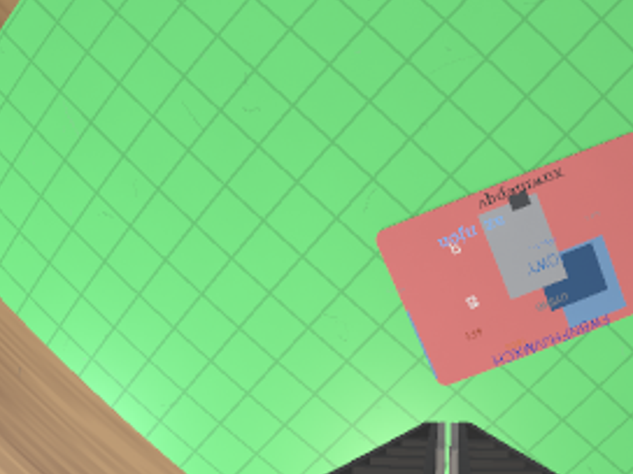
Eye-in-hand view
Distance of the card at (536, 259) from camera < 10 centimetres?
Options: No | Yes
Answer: No
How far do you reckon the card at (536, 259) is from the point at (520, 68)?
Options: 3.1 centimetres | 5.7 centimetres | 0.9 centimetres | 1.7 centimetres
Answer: 5.7 centimetres
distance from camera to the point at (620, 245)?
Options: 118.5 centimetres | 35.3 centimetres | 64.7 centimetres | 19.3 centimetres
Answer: 19.3 centimetres
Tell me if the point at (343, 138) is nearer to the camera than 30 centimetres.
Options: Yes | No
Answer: Yes
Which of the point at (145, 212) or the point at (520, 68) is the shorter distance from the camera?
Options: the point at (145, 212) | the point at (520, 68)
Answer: the point at (520, 68)
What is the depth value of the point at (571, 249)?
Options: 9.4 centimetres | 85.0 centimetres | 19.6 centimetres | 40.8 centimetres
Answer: 19.6 centimetres
